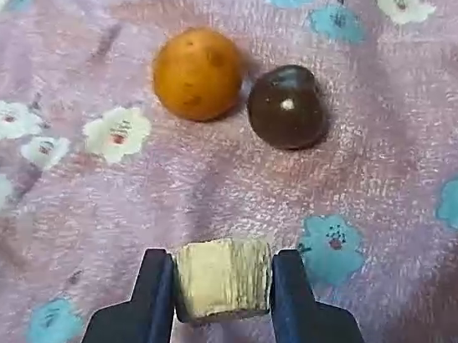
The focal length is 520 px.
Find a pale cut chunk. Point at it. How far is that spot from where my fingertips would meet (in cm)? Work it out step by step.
Where the fingertips would meet: at (220, 273), depth ≈ 12.9 cm
Pale cut chunk: at (222, 279), depth ≈ 11.1 cm
Ahead = object depth − fingertip depth = 11.1 − 12.9 = -1.8 cm
Right of the fingertips ≈ 0.0 cm
Down from the fingertips ≈ -0.4 cm
Straight-line distance = √(ahead² + right² + down²) = √((-1.8)² + 0.0² + (-0.4)²) = 1.8 cm
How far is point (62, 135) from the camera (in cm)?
19.1
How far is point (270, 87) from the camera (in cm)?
16.4
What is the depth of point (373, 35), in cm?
19.4
